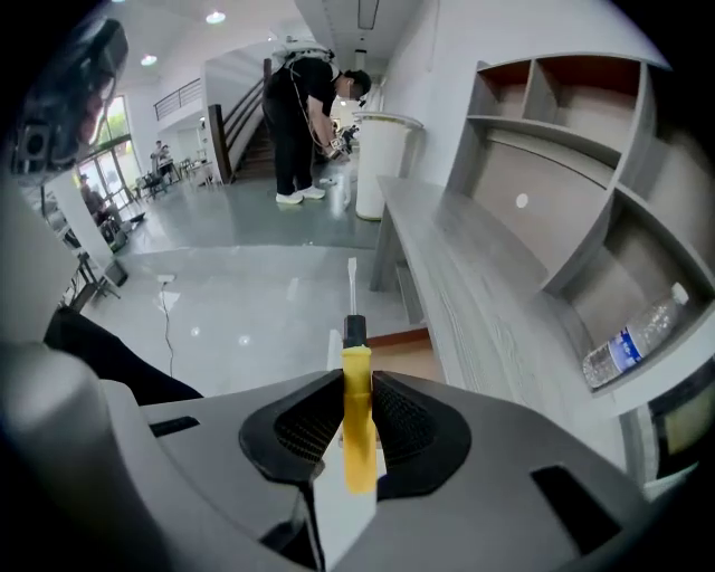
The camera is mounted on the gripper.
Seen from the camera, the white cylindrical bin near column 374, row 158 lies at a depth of 928 millimeters.
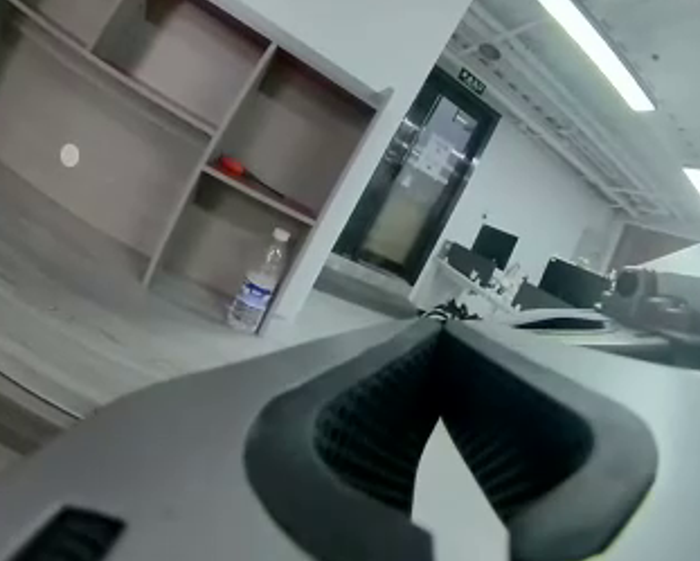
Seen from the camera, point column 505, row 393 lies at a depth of 83 millimeters.
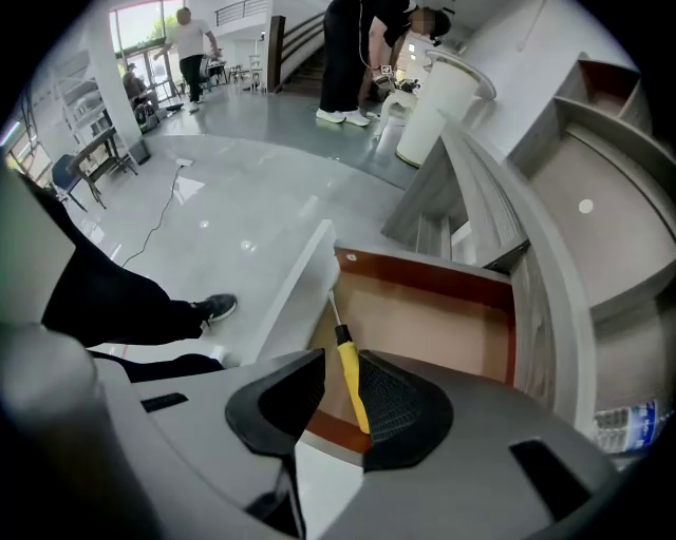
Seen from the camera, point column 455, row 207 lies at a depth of 591 millimeters.
